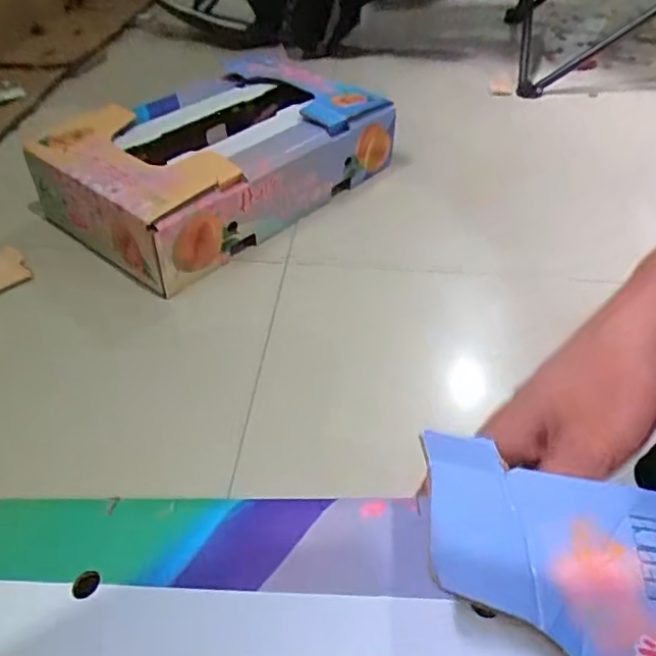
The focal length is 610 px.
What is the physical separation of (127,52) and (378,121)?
63.6cm

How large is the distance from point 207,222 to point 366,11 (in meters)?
0.88

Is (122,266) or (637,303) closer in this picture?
(637,303)

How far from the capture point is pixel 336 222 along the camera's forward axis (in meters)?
0.84

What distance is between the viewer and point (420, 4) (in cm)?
141.5

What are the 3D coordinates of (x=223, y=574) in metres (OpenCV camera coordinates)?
(-0.052, 0.122, 0.301)

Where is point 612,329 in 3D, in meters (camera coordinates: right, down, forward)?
(0.130, 0.001, 0.278)

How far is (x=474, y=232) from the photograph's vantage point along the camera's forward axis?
3.717ft

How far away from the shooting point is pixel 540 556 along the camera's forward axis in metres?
0.24

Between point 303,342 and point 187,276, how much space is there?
0.467 ft

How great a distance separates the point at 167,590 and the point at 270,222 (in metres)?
0.49

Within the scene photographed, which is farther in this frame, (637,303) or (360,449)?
(360,449)

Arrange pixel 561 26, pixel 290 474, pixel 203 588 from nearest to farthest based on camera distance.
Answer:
pixel 203 588 → pixel 290 474 → pixel 561 26

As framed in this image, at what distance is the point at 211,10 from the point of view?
1137 millimetres

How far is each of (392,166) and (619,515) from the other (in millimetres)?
706

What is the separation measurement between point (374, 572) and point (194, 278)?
0.43 meters

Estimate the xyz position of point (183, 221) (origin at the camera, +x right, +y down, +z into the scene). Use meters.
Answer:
(-0.145, -0.107, 0.610)

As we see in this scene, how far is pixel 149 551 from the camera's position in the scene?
31.9 cm

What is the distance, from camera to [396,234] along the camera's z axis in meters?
1.03

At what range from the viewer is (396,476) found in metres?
0.60

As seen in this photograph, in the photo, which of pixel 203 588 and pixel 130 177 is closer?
pixel 203 588

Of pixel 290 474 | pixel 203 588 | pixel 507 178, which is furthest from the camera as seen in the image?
pixel 507 178

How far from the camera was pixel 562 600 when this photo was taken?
0.766 ft
